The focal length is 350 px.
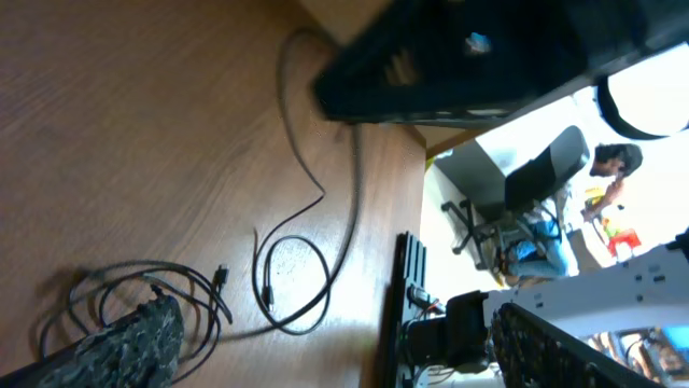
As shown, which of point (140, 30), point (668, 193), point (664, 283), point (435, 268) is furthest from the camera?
point (668, 193)

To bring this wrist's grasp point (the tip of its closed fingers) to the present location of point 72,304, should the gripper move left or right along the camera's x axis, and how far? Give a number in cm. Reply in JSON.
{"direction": "left", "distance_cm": 22.0}

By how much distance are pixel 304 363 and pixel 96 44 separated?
427 mm

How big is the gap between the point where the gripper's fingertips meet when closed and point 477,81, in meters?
0.092

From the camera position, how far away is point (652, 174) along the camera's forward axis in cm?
255.2

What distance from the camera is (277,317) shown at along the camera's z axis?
40.8 cm

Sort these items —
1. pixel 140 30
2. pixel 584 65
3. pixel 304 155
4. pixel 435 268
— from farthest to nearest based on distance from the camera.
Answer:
1. pixel 435 268
2. pixel 304 155
3. pixel 140 30
4. pixel 584 65

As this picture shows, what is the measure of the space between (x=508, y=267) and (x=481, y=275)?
24.2 cm

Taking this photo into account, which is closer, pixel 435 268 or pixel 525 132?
pixel 435 268

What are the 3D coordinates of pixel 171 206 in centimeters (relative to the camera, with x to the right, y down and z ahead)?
(-18.4, 1.2, 37.0)

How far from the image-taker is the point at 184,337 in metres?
0.330

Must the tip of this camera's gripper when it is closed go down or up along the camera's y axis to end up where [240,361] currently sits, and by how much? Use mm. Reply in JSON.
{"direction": "down", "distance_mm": 138}

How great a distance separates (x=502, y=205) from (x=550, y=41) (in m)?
3.325

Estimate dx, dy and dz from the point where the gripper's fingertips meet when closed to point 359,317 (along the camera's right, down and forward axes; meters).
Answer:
(0.021, 0.142, 0.406)

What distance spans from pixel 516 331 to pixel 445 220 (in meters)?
2.844

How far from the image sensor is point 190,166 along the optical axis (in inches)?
15.86

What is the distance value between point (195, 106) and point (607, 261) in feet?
10.531

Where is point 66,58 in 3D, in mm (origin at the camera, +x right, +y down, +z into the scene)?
(-283, -138, 351)

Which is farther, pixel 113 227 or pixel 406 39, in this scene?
pixel 113 227

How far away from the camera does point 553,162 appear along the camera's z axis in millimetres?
2170

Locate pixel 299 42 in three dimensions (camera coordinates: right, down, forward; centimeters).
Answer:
(-8.7, -29.1, 66.8)

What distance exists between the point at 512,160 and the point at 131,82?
3.003 meters

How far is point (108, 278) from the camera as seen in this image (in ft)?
0.999

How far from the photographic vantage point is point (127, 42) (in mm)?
407

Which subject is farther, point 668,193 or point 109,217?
point 668,193

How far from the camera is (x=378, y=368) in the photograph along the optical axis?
0.489m

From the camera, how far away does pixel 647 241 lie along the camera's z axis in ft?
9.498
